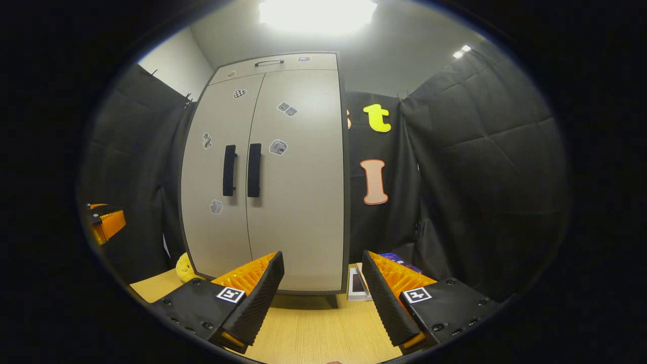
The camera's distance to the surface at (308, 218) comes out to 38.5 cm.
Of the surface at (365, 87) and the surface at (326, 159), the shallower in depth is the surface at (326, 159).
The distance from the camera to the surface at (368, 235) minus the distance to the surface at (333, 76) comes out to 56.2 cm.
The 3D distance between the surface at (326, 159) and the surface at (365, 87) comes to 118.6 cm.
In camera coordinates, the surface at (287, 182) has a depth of 38.5 cm.
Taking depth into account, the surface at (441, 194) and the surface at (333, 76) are 87.6 cm apart.
